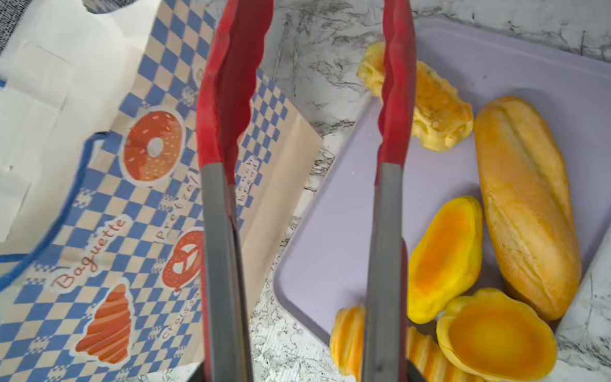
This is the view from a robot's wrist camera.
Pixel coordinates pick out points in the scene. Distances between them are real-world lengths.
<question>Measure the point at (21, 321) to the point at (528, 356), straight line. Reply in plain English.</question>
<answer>About 0.36 meters.</answer>
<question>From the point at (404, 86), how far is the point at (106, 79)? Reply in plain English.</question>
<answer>Close to 0.32 meters.</answer>
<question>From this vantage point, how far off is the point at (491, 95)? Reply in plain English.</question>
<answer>0.39 meters from the camera.</answer>
